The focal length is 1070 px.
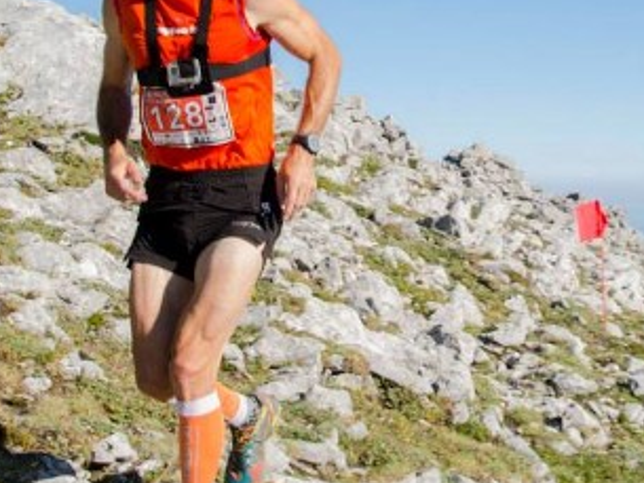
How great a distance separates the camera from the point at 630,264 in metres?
25.9

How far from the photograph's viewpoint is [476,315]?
17.1m

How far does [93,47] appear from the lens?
20640 mm

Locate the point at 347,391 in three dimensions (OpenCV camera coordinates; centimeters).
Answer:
(29, 164, 1192)

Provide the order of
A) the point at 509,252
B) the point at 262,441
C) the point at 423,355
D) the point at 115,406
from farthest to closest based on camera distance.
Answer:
the point at 509,252 → the point at 423,355 → the point at 115,406 → the point at 262,441

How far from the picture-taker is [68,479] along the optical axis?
7.65 metres

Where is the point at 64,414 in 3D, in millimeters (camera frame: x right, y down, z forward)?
(-2082, 1398, 9079)

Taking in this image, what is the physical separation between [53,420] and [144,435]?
74 cm

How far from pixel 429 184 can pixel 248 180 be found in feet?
59.6

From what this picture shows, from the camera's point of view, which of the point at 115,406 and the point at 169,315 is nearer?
the point at 169,315

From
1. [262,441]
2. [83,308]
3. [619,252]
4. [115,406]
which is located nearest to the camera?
[262,441]

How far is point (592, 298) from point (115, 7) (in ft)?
53.6

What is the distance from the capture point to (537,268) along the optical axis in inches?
854

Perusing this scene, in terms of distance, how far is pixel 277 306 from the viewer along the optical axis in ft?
44.0

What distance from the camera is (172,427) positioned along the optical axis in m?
9.65

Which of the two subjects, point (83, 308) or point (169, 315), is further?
point (83, 308)

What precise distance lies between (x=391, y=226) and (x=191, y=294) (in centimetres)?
1339

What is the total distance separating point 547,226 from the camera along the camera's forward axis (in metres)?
25.6

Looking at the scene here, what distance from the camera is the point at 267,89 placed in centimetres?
666

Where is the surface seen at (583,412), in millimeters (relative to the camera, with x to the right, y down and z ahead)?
(3419, 2234, 13952)

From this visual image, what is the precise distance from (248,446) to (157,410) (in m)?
2.36

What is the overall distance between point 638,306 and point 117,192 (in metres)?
16.9

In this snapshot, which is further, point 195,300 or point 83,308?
point 83,308
